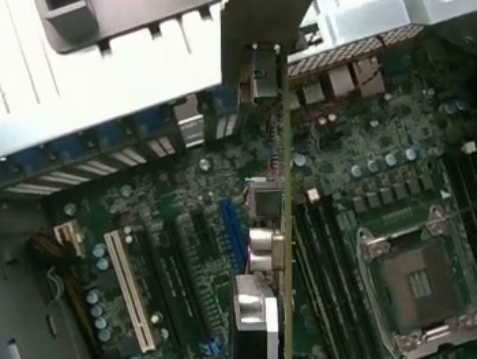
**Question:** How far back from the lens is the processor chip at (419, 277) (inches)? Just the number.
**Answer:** 15.2

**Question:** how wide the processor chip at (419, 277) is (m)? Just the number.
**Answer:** 0.047

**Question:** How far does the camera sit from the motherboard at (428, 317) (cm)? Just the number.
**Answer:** 38.6

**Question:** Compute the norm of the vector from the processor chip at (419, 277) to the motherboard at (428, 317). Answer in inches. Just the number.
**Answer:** 1.2

